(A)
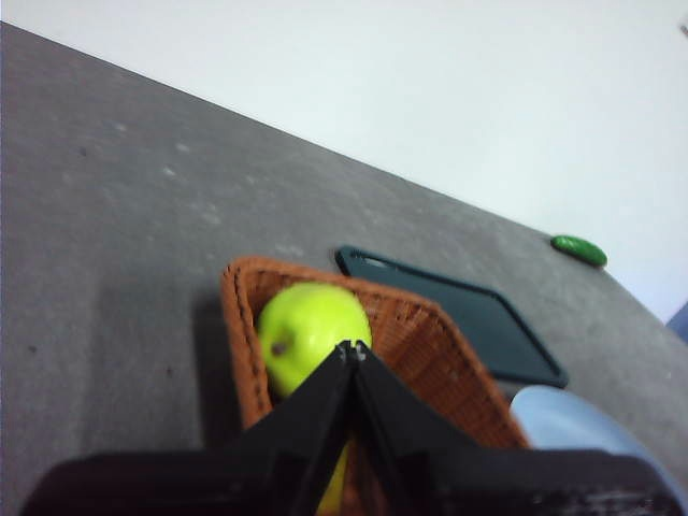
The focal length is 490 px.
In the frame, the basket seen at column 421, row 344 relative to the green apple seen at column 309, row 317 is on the right.
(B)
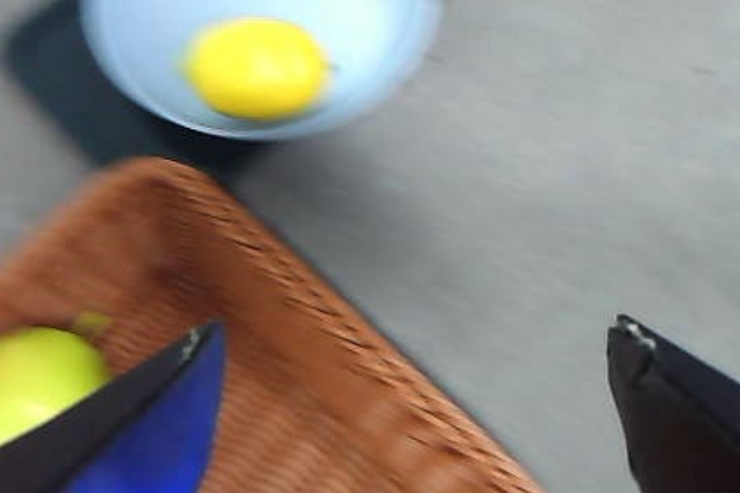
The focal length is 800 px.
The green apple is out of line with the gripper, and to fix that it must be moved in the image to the right.
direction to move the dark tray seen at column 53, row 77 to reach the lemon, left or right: right
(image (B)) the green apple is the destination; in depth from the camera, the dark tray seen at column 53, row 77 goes closer
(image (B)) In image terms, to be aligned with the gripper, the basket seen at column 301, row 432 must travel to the right.
